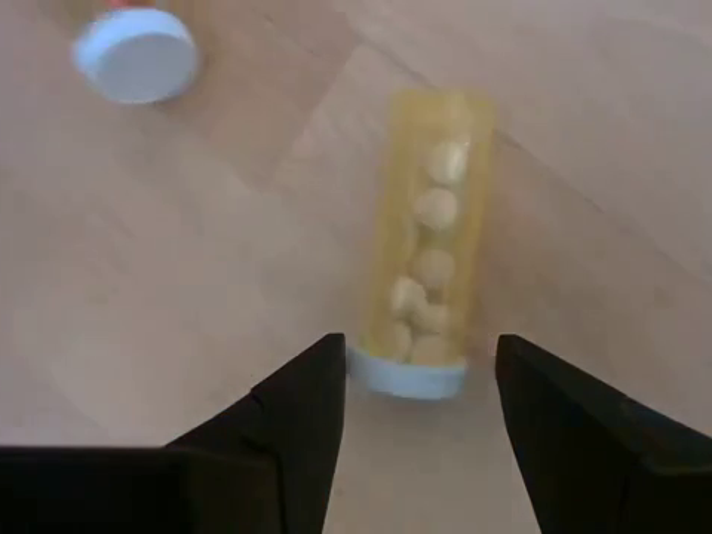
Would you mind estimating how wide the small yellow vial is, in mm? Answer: 26
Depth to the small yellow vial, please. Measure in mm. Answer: 121
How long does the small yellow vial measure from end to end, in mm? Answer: 76
